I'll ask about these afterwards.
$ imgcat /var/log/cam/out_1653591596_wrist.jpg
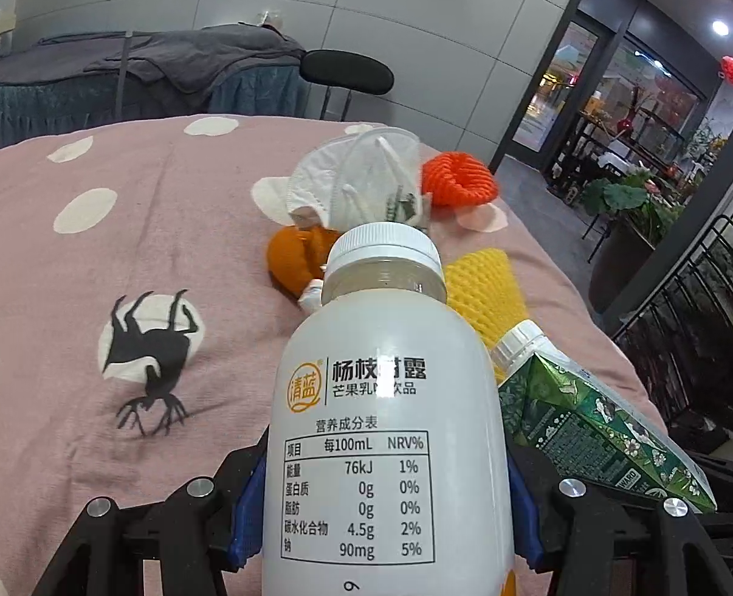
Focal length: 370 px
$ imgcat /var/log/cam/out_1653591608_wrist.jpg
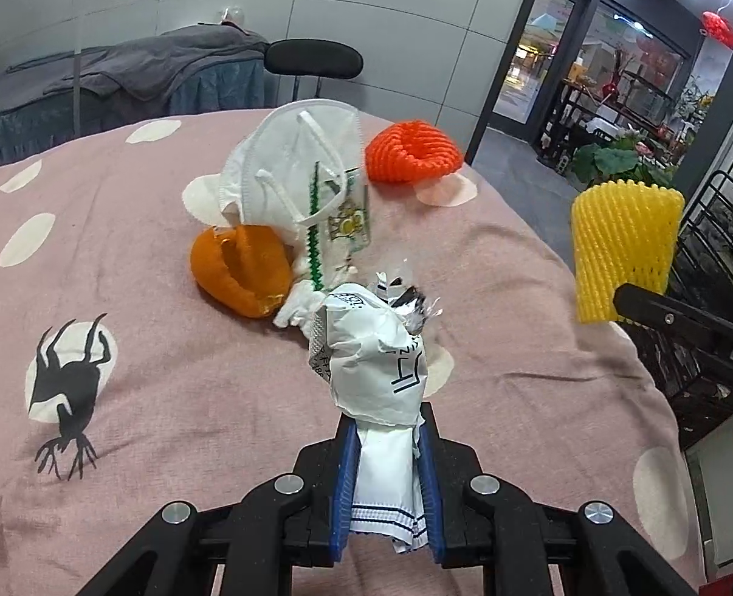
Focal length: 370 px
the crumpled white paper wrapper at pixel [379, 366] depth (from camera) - 0.10 meters
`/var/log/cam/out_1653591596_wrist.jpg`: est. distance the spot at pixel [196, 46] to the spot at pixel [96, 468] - 0.90 meters
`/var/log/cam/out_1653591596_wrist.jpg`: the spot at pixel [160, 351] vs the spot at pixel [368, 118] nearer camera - the spot at pixel [160, 351]
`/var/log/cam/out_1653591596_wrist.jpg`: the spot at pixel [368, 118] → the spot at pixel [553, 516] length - 1.40 meters
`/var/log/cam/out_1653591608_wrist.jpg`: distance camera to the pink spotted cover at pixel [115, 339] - 0.17 meters
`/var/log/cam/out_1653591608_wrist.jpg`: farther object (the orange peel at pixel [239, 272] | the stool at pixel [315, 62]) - the stool
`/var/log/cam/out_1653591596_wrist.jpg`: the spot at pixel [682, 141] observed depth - 3.01 meters
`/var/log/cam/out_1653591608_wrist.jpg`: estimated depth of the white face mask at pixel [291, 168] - 0.20 meters
